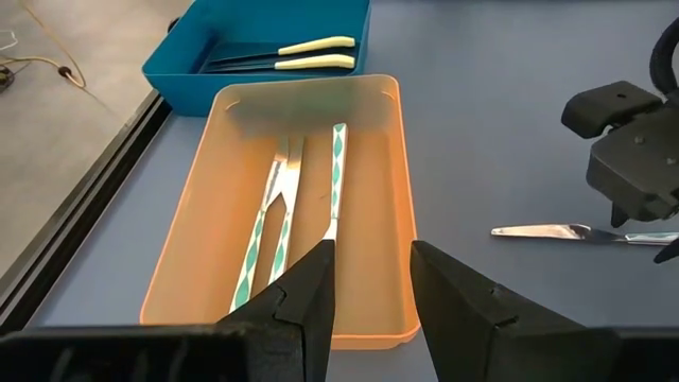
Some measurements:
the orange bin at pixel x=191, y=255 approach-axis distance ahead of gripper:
15.3 cm
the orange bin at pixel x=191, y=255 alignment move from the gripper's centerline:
left 13.6 cm, down 8.9 cm
